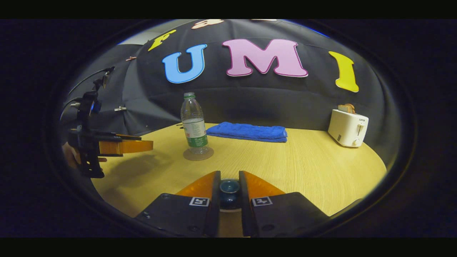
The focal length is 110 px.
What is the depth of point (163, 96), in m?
0.71
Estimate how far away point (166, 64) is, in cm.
58.5
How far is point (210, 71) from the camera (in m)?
0.54
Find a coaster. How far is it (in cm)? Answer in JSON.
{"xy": [191, 156], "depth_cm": 35.0}
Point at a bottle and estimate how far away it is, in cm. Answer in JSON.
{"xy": [192, 120], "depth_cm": 31.1}
